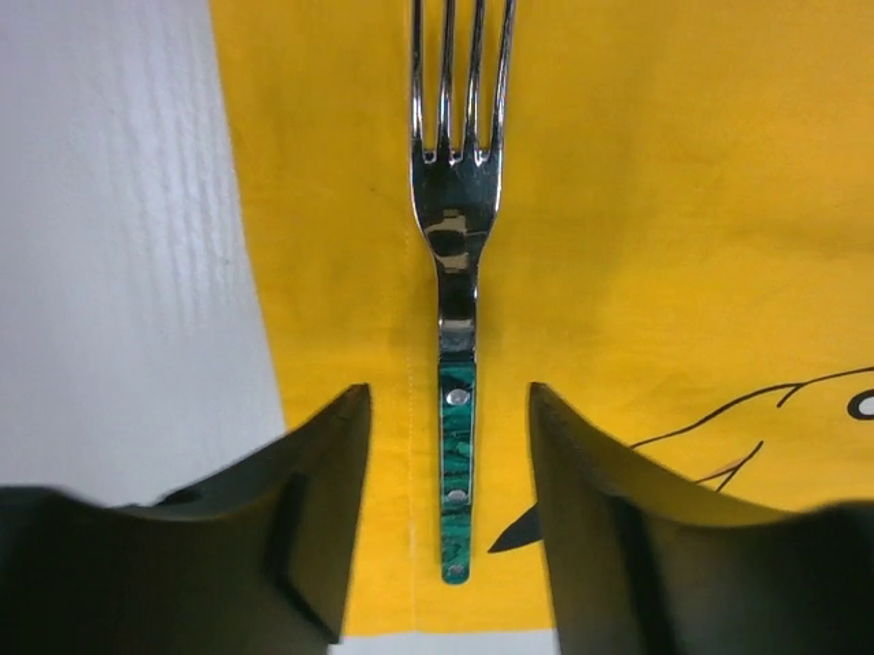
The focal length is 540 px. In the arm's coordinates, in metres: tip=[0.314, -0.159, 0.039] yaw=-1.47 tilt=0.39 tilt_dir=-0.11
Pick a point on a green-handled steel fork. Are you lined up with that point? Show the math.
Green-handled steel fork: pixel (458, 273)
Where the gripper would land: (443, 363)
Error right in the image ≈ 0.005 m
Error up in the image ≈ 0.029 m
Image right, in the arm's axes = (cos(yaw), sin(yaw)) = (cos(-1.47), sin(-1.47)) = (0.101, -0.995)
Image up, in the arm's axes = (-sin(yaw), cos(yaw)) = (0.995, 0.101)
Move = error right × image right + error up × image up = 0.005 × (0.101, -0.995) + 0.029 × (0.995, 0.101) = (0.029, -0.002) m
Goal = tip + move = (0.314, -0.159) + (0.029, -0.002) = (0.343, -0.161) m
Distance to move = √(0.029² + (-0.002)²) = 0.029 m
Lined up (within 0.02 m)? 0.029 ≥ 0.02, so no
